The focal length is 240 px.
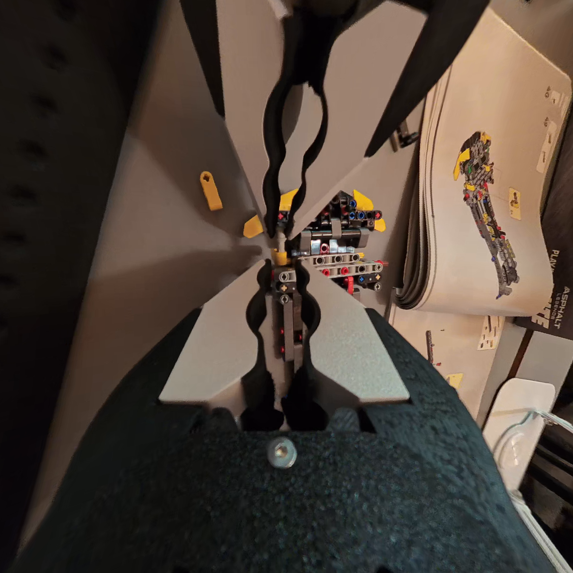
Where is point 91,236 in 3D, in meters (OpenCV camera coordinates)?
(-0.111, -0.028, 0.137)

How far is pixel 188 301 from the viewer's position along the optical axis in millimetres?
171

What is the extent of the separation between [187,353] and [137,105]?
0.498 feet

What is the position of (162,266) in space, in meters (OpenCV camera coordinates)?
(-0.083, -0.013, 0.160)

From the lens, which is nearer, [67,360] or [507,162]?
[67,360]

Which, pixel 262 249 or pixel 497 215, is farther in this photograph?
pixel 497 215

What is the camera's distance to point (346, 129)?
0.306 feet

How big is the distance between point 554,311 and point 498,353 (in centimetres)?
7.9

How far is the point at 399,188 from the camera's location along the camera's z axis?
0.713 feet

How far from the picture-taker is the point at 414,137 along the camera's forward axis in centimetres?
19.5

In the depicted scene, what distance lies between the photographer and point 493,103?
0.235 m

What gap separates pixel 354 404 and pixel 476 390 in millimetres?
356

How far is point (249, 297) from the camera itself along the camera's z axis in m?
0.100

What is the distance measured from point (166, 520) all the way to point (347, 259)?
0.173m

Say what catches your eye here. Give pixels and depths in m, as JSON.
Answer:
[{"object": "dark padded wall", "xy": [46, 186], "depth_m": 0.117}, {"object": "lego model", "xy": [341, 257], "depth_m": 0.182}]

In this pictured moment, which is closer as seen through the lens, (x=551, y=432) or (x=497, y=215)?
(x=497, y=215)

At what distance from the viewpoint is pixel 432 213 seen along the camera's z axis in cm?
21.1

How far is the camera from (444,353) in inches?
10.86
